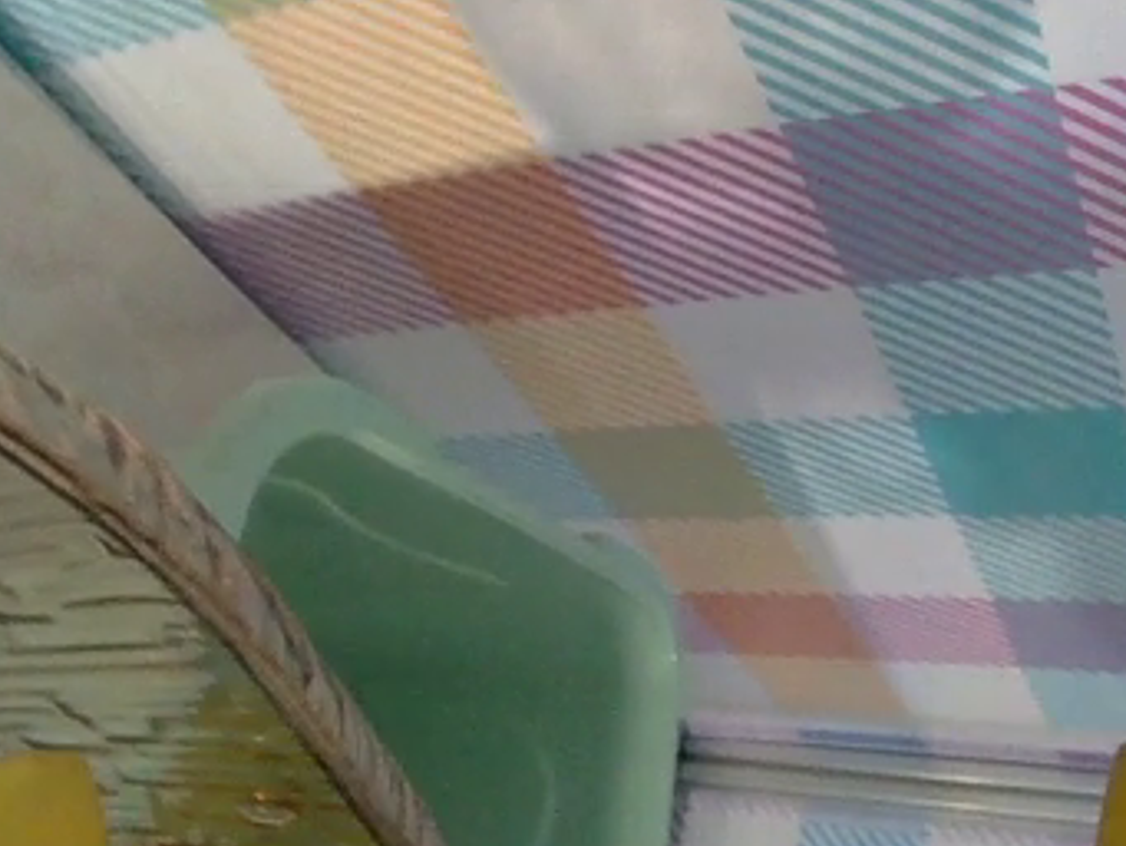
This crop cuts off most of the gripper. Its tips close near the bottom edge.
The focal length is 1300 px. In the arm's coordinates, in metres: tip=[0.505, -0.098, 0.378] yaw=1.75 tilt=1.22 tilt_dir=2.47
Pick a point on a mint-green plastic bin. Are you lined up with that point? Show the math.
Mint-green plastic bin: pixel (500, 642)
Spot straight below the gripper: left of the picture
Offset right in the picture: about 0.345 m
Offset up in the picture: about 0.003 m
Picture right, in the arm's axes = (cos(yaw), sin(yaw)) = (cos(1.75), sin(1.75)) = (-0.178, 0.984)
Picture up, in the arm's axes = (-sin(yaw), cos(yaw)) = (-0.984, -0.178)
Move = offset right * picture right + offset up * picture up = 0.345 * (-0.178, 0.984) + 0.003 * (-0.984, -0.178) = (-0.064, 0.339) m
Goal = tip + move = (0.505, -0.098) + (-0.064, 0.339) = (0.441, 0.241) m
Distance to move = sqrt((-0.064)^2 + 0.339^2) = 0.345 m
Lined up (within 0.02 m)? 0.345 >= 0.02, so no
